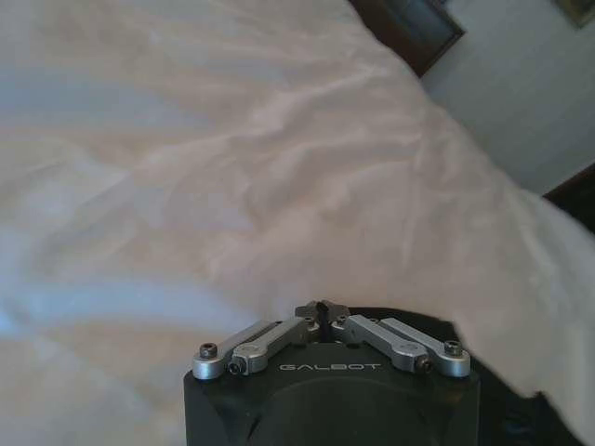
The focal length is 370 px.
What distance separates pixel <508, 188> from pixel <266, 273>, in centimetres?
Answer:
113.1 centimetres
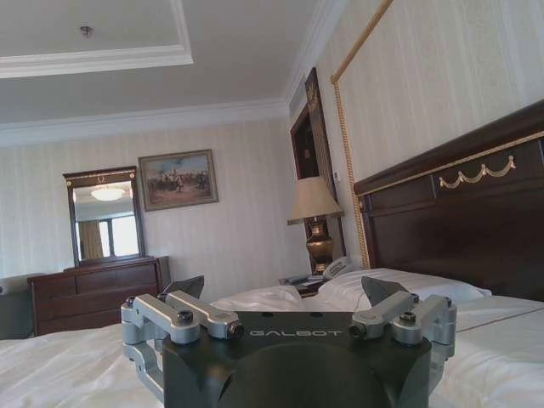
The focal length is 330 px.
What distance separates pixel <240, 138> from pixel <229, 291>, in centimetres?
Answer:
169.0 centimetres
